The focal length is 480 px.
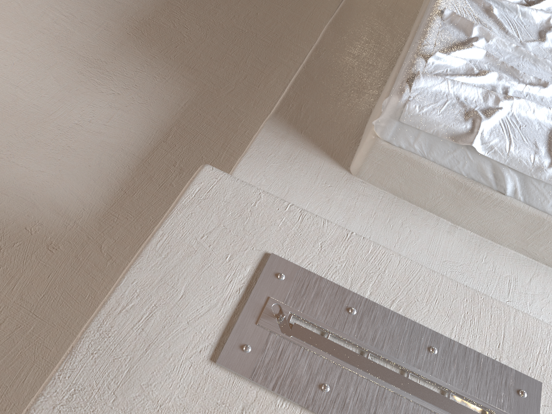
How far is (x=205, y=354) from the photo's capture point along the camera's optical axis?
40.3 inches

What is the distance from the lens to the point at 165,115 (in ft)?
7.01

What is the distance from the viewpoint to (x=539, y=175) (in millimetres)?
1518

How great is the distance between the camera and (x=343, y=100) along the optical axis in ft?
6.91

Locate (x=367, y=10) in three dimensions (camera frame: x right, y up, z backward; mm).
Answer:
(485, 1032, -2522)

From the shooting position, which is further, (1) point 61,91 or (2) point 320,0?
(2) point 320,0

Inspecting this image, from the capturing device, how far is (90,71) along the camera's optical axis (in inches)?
86.5

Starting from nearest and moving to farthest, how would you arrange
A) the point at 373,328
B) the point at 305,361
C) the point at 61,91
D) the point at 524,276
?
the point at 305,361, the point at 373,328, the point at 524,276, the point at 61,91

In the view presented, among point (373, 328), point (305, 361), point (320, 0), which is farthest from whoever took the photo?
point (320, 0)

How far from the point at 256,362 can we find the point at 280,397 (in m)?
0.09

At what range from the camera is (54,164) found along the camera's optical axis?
1.89 meters

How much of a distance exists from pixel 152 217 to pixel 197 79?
80 centimetres

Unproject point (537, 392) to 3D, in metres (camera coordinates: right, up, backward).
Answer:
(0.61, -0.43, -1.11)

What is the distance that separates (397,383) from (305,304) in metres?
0.26

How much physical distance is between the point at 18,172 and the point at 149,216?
53cm

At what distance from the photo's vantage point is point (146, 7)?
2519 millimetres

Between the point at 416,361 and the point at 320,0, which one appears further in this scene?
the point at 320,0

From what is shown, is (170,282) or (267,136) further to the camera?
(267,136)

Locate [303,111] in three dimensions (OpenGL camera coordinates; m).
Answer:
(0.12, 0.40, -2.02)

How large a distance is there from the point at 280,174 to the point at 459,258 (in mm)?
730

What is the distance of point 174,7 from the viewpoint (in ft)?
8.41

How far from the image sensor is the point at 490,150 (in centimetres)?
153

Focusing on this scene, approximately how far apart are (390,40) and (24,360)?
83.1 inches
